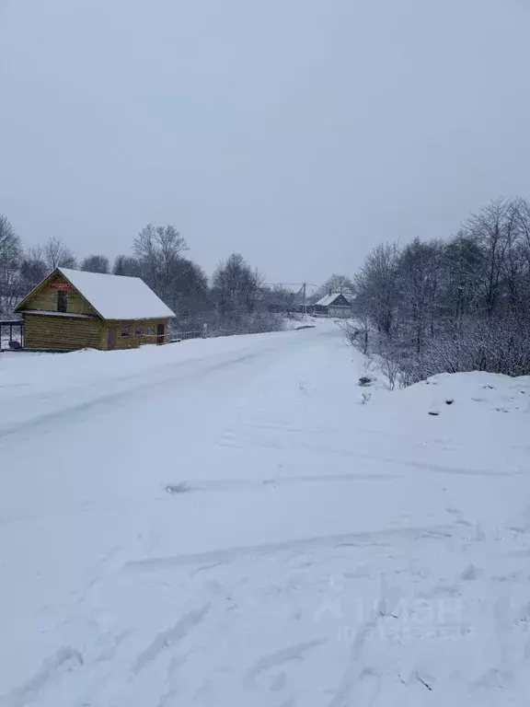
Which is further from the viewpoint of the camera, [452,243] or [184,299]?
[184,299]

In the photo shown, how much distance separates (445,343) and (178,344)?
10827mm

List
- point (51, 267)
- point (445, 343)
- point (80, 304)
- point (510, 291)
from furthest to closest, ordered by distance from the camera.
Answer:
point (51, 267)
point (80, 304)
point (510, 291)
point (445, 343)

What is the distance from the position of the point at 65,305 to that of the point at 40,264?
34.7 meters

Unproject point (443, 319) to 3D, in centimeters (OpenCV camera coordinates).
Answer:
(958, -180, 2077)

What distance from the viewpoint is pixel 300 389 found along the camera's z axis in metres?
10.0

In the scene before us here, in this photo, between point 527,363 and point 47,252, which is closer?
point 527,363

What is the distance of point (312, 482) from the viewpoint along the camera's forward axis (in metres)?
4.95

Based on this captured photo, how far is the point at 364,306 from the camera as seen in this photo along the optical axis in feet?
83.6

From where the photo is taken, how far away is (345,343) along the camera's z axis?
85.7 feet

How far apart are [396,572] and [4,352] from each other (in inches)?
1109

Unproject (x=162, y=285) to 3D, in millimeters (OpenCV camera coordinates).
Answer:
(-13397, -8831, 50656)

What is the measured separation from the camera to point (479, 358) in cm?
1000

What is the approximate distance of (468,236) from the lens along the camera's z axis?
1037 inches

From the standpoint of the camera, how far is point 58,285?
1032 inches

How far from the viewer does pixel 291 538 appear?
3.76 metres

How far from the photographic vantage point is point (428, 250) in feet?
93.8

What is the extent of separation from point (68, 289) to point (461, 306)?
25439 millimetres

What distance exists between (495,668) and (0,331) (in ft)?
121

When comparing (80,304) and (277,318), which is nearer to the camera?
(80,304)

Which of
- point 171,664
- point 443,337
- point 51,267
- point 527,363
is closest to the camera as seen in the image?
point 171,664

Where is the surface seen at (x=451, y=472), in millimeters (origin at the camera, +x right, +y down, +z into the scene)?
(2597, 1661, 5406)

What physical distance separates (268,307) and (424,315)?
40.3 meters
